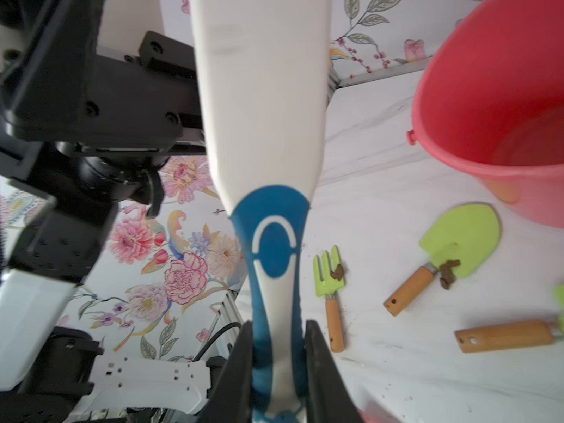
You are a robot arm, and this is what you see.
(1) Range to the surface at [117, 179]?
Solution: ~0.165 m
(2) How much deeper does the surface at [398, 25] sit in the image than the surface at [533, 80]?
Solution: ~0.215 m
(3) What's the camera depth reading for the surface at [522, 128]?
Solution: ~0.315 m
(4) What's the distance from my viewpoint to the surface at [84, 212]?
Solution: ~0.179 m
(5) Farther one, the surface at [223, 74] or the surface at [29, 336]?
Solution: the surface at [29, 336]
